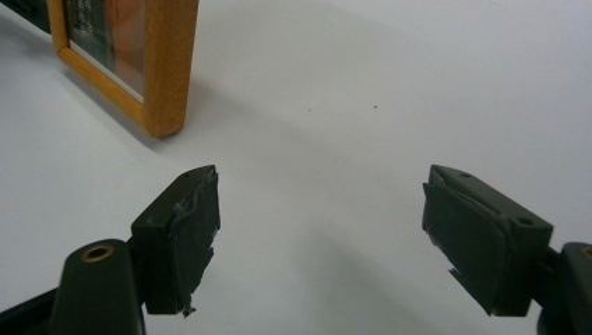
Along the viewing direction, how far away is the surface at (23, 46) (millimeters)?
Answer: About 237 millimeters.
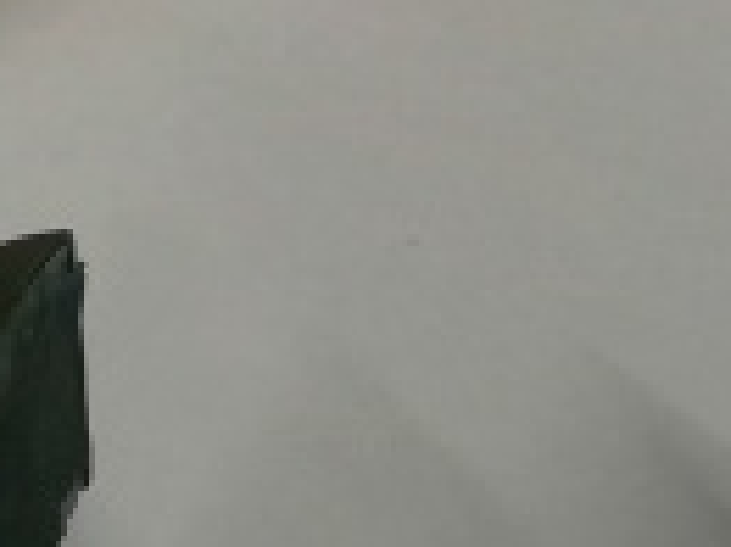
Along the viewing direction, how far away is the surface at (594, 136) (millimeters)?
Answer: About 145 millimeters.
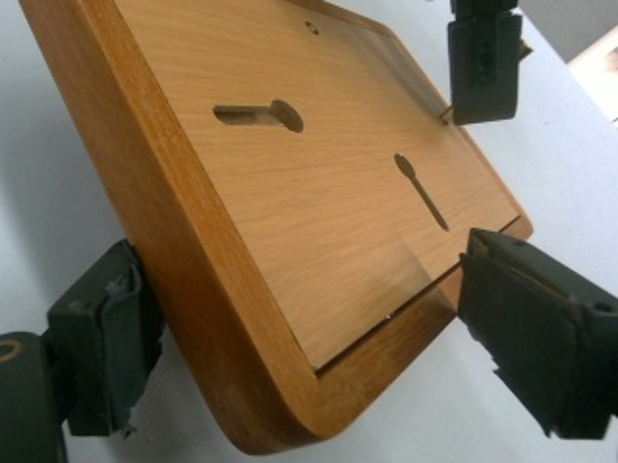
Along the viewing direction, how far away is the surface at (485, 51) (millimeters)?
Answer: About 160 millimeters.
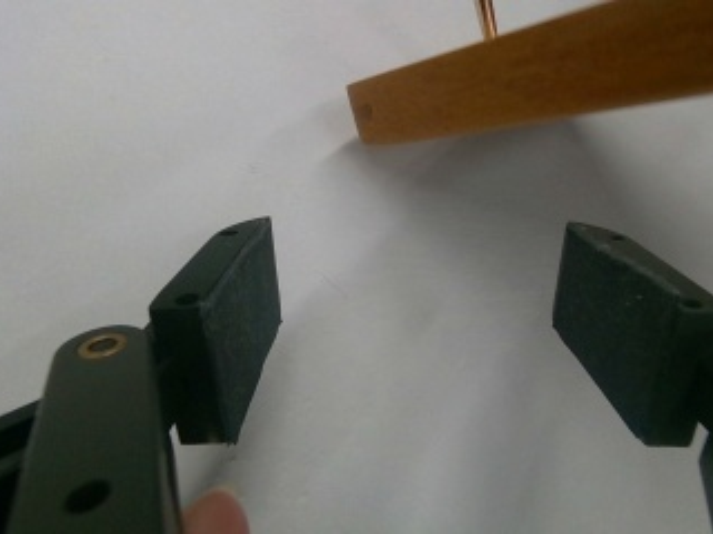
Along the viewing direction, how far away is the surface at (206, 292) (millimeters)?
Answer: About 76 millimeters.
